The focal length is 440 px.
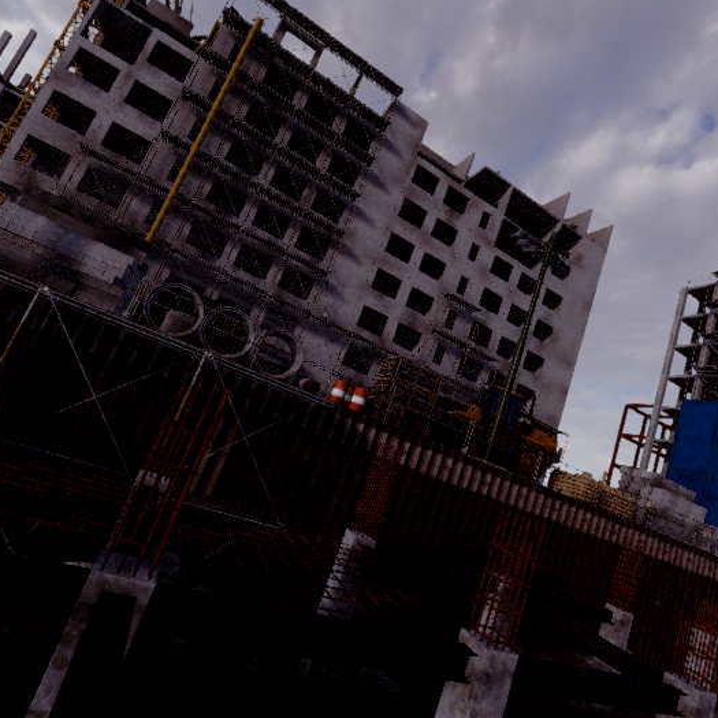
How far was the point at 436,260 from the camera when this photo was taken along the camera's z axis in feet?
153

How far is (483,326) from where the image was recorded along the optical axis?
154 ft

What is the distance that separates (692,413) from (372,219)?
39627 mm

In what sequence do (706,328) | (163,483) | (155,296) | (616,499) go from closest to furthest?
(163,483), (155,296), (616,499), (706,328)

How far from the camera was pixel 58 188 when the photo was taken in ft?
109

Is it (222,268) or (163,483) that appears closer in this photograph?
(163,483)

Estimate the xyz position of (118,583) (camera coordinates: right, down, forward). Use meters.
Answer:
(-2.35, 2.19, 4.34)

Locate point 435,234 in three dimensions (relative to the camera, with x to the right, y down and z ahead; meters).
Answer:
(8.76, -14.09, 49.57)

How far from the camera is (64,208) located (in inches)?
634

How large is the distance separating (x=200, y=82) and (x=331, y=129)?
11451 mm

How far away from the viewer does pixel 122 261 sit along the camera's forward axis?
52.5ft

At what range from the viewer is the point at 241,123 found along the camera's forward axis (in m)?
36.7

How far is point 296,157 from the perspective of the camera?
127ft

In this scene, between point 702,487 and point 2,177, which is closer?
point 2,177

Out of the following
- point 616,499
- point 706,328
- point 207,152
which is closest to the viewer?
point 616,499

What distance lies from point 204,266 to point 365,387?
16882 mm

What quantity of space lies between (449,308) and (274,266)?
718 inches

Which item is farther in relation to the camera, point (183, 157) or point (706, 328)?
point (706, 328)

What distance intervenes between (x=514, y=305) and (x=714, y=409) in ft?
74.9

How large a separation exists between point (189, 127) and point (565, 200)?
42189 mm

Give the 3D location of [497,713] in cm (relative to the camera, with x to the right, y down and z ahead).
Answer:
(192, 490, 586)

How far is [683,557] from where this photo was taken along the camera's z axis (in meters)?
21.7

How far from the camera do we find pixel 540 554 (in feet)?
59.9
